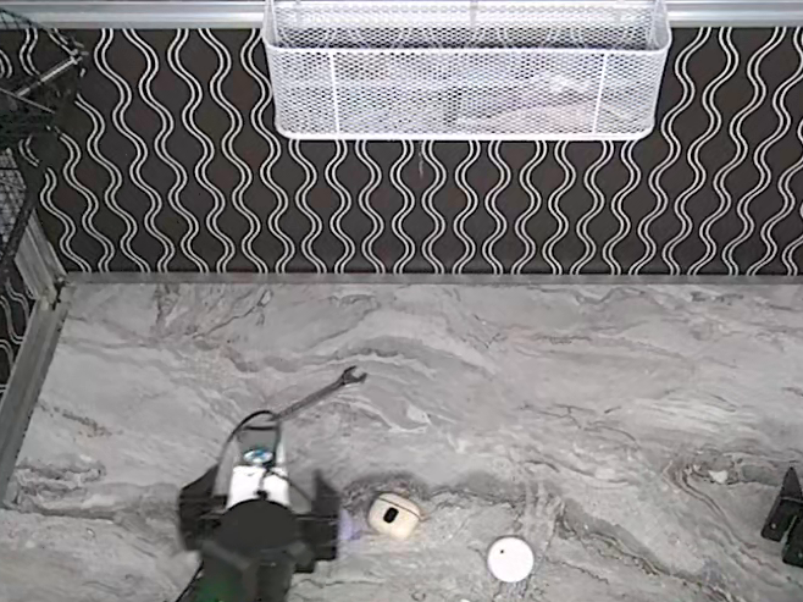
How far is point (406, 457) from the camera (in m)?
1.05
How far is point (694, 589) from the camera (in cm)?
95.3
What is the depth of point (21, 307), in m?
1.22
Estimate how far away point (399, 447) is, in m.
1.06
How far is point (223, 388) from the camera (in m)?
1.12
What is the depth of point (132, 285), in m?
1.23
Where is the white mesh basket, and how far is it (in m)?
(399, 58), 0.611 m
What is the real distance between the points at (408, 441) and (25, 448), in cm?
45.1
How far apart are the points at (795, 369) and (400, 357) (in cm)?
49.8
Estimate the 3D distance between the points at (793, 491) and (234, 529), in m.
0.52
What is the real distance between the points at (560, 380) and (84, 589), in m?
0.59
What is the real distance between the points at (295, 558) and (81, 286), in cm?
73.3
